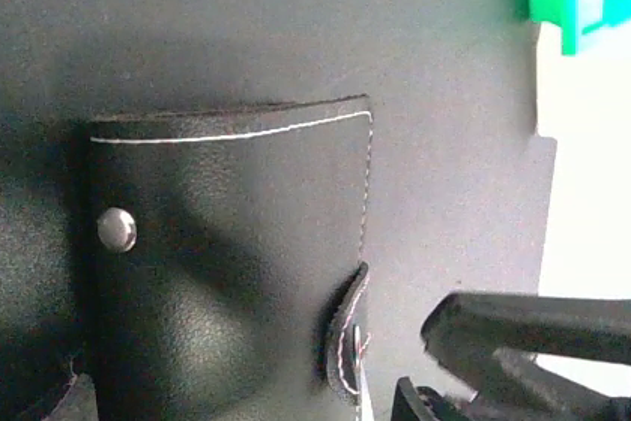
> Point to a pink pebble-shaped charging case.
I don't see a pink pebble-shaped charging case.
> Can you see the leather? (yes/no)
Yes
